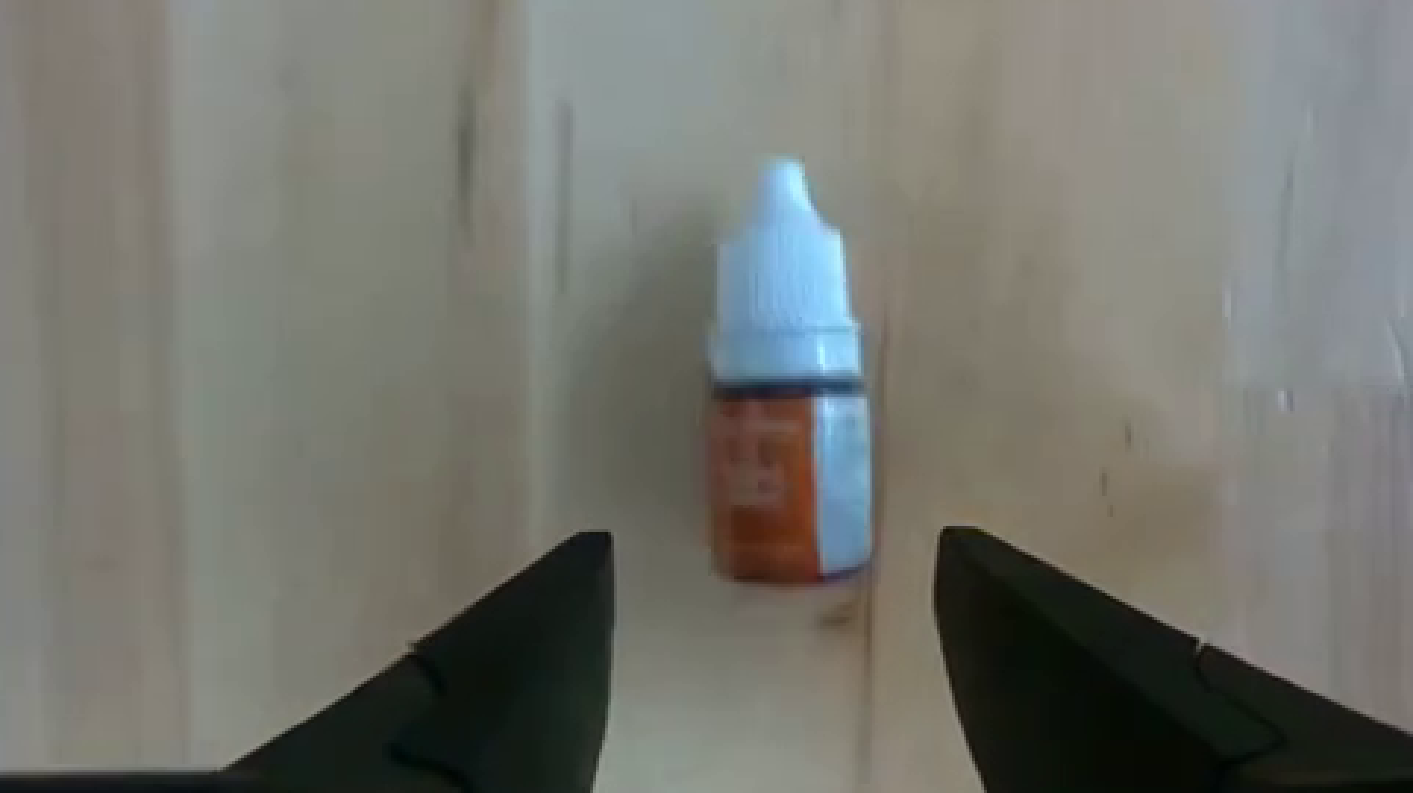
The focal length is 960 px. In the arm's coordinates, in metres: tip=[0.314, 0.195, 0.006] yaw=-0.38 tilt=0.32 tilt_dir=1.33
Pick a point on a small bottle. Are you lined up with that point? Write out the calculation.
Small bottle: pixel (788, 453)
Where the gripper would land: (798, 581)
Offset right in the image: about -0.002 m
Offset up in the image: about 0.015 m
Image right, in the arm's axes = (cos(yaw), sin(yaw)) = (cos(-0.38), sin(-0.38)) = (0.929, -0.371)
Image up, in the arm's axes = (-sin(yaw), cos(yaw)) = (0.371, 0.929)
Move = offset right * image right + offset up * image up = -0.002 * (0.929, -0.371) + 0.015 * (0.371, 0.929) = (0.004, 0.015) m
Goal = tip + move = (0.314, 0.195) + (0.004, 0.015) = (0.318, 0.210) m
Distance to move = sqrt(0.004^2 + 0.015^2) = 0.016 m
Lined up (within 0.02 m)? 0.016 < 0.02, so yes
